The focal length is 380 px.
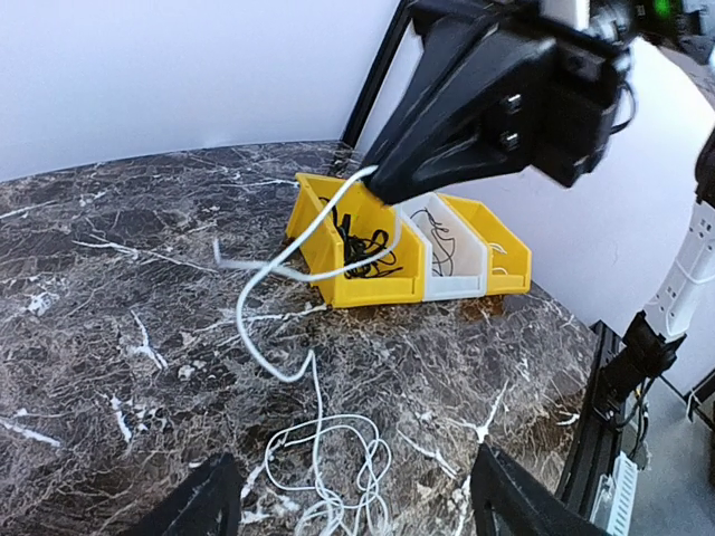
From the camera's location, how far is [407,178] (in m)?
0.134

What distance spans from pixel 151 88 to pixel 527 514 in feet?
2.061

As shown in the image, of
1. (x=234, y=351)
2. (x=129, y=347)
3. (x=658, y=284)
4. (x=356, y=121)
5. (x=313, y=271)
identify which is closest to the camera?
(x=129, y=347)

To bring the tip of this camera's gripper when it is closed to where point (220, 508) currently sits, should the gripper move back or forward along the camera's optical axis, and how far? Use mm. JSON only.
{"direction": "back", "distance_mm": 20}

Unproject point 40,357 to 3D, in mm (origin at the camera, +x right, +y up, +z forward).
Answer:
(-251, -72, 237)

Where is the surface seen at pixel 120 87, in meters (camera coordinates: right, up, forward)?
(-0.329, 0.263, 0.443)

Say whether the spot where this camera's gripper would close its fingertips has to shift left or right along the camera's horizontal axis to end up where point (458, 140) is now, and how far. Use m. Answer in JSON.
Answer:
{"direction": "right", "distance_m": 0.040}

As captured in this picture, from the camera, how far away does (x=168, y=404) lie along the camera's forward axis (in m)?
0.263

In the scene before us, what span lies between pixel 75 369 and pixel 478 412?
387 millimetres

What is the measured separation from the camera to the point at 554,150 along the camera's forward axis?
142mm

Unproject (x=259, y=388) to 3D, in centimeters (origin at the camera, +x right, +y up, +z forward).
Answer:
(-7.5, -10.0, 30.9)

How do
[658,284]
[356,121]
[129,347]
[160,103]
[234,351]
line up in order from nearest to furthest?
[129,347], [234,351], [160,103], [658,284], [356,121]

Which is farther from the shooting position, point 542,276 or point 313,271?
point 542,276

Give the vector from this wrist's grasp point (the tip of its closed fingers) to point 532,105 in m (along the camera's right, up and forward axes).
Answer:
(0.068, 0.117, 0.034)

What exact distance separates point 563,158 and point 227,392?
0.286 m

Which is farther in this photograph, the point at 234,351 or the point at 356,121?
the point at 356,121

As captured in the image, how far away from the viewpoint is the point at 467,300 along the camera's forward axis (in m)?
0.534

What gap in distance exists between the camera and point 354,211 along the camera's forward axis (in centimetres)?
52.9

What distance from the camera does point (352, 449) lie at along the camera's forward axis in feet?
0.966

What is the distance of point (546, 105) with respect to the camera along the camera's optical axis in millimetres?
129

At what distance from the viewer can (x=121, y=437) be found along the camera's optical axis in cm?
22.6

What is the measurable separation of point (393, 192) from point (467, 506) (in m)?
0.290

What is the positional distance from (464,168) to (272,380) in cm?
24.9

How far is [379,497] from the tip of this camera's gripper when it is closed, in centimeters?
21.5

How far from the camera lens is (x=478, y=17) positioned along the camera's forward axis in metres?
0.123

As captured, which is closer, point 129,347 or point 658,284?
point 129,347

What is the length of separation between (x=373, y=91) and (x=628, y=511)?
0.940 meters
